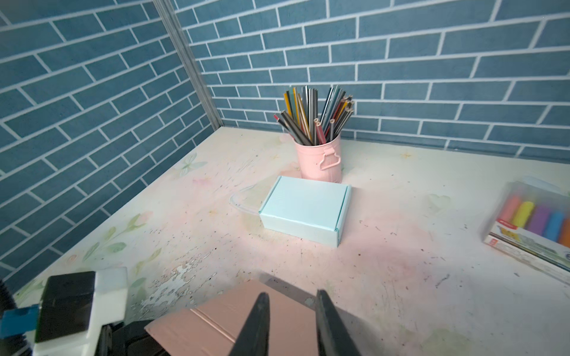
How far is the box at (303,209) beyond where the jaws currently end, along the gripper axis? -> 247 mm
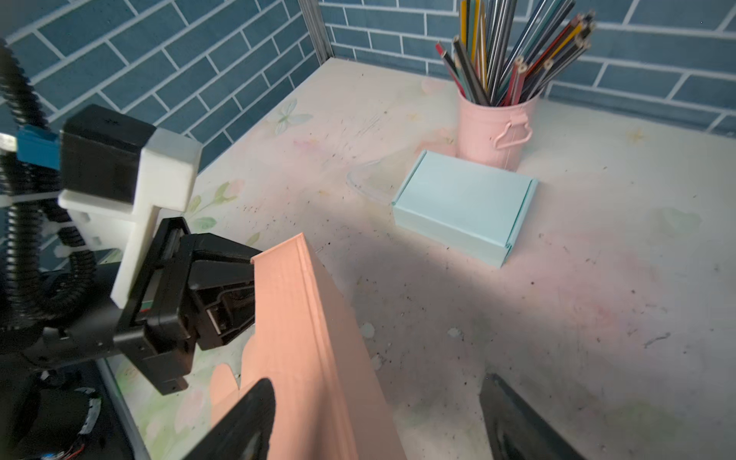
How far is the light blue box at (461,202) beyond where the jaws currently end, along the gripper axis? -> 249 mm
